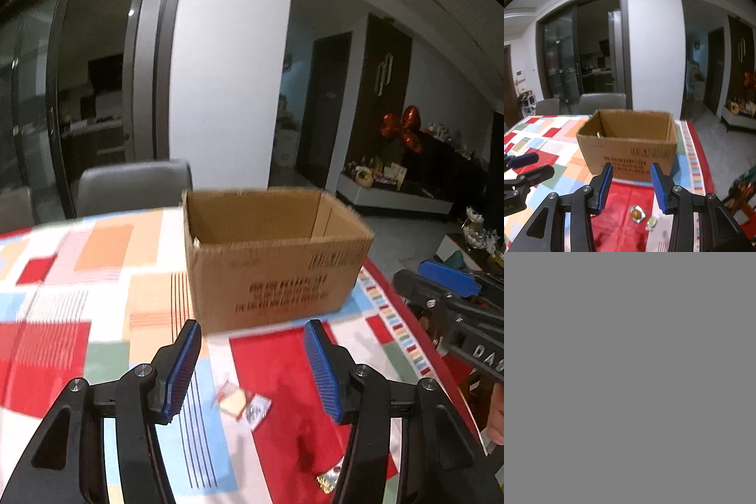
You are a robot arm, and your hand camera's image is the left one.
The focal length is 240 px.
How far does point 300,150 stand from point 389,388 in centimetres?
362.9

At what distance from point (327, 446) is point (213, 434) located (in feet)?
0.436

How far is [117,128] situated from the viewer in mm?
2455

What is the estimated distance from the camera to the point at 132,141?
1.293 meters

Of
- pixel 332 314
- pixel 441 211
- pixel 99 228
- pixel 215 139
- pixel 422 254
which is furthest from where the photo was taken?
pixel 441 211

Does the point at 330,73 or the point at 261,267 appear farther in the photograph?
the point at 330,73

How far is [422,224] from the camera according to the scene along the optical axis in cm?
248.7

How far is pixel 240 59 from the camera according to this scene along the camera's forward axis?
94.6 centimetres

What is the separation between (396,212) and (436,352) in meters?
2.667

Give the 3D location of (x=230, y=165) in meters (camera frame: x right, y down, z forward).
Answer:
(-0.123, -0.505, 1.319)

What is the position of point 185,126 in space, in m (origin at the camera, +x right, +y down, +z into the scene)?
(-0.351, -0.673, 1.121)

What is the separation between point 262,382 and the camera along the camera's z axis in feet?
0.874

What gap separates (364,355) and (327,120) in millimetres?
2923

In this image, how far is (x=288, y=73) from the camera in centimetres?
318.8

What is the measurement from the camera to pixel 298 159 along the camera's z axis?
11.059ft

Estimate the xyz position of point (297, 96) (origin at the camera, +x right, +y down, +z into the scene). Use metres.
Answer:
(0.692, -2.424, 3.102)

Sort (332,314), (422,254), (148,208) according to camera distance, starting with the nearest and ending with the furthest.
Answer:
1. (332,314)
2. (148,208)
3. (422,254)

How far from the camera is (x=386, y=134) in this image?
2.012 m

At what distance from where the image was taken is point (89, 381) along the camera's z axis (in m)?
0.225

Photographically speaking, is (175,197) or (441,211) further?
(441,211)

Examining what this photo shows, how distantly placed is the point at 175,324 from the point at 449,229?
12.265 ft

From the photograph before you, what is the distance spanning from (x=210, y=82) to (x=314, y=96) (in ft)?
7.707

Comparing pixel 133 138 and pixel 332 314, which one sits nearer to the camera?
pixel 332 314
